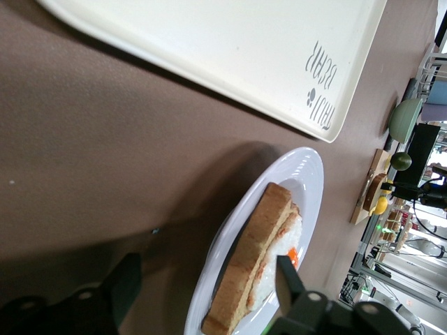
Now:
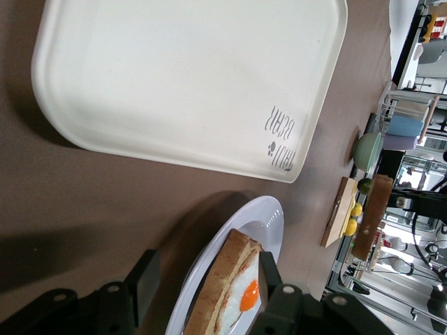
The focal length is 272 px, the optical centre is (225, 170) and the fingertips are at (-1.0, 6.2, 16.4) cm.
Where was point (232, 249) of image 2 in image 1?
[271, 206]
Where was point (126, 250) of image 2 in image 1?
[140, 200]
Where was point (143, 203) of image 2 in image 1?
[160, 140]
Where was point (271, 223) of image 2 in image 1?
[309, 185]
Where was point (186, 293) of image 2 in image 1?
[215, 257]
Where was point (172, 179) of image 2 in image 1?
[196, 113]
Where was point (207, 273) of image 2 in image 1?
[239, 237]
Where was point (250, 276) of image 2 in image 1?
[288, 243]
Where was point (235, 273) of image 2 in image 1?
[273, 237]
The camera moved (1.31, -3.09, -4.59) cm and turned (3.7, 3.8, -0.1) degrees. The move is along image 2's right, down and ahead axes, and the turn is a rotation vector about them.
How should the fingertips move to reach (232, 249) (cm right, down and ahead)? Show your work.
In image 1: (271, 206)
Lens distortion: small
Without the rotation = (271, 206) rotated by (-3.7, -3.8, 0.1) degrees = (253, 224)
Parallax in y = 224 - 249 = -25 px
Pixels from centre = 224 - 170 = 54 px
Depth = (focal length × move down - pixels from centre × move ahead) / parallax = (272 × (-3.09) - 54 × (-4.59)) / (-25) = (-840.48 - (-247.86)) / (-25) = -592.62 / (-25) = 23.7 cm
Right of the camera = (x - centre x) × depth / focal length = (232 - 225) × 23.7 / 272 = 0.6 cm
Down from the camera = (y - centre y) × depth / focal length = (249 - 170) × 23.7 / 272 = 6.9 cm
From the fingertips = (right, down, depth) - fingertips = (0.6, 6.9, 23.7) - (-1.0, 6.2, 16.4) = (1.6, 0.7, 7.3) cm
If I closed now, would that point be between the fingertips? no
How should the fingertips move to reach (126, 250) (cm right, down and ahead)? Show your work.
In image 1: (140, 200)
Lens distortion: small
Without the rotation = (140, 200) rotated by (-3.7, -3.8, 0.1) degrees = (119, 219)
Parallax in y = 219 - 250 = -31 px
Pixels from centre = 219 - 170 = 49 px
Depth = (focal length × move down - pixels from centre × move ahead) / parallax = (272 × (-3.09) - 49 × (-4.59)) / (-31) = (-840.48 - (-224.91)) / (-31) = -615.57 / (-31) = 19.9 cm
Right of the camera = (x - centre x) × depth / focal length = (126 - 225) × 19.9 / 272 = -7.2 cm
Down from the camera = (y - centre y) × depth / focal length = (250 - 170) × 19.9 / 272 = 5.9 cm
From the fingertips = (right, down, depth) - fingertips = (-7.2, 5.9, 19.9) - (-1.0, 6.2, 16.4) = (-6.2, -0.3, 3.5) cm
If I closed now, would that point be between the fingertips? no
